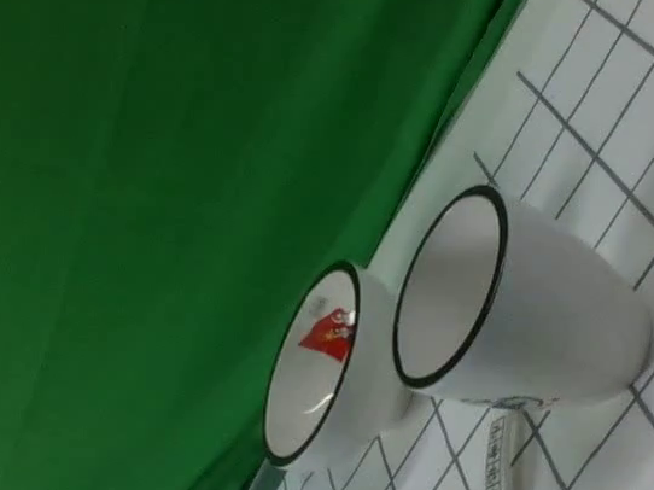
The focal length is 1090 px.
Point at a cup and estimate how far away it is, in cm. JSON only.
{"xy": [520, 318], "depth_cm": 36.9}
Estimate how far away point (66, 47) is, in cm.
59.0
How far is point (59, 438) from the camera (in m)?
0.722
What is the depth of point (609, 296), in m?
0.382
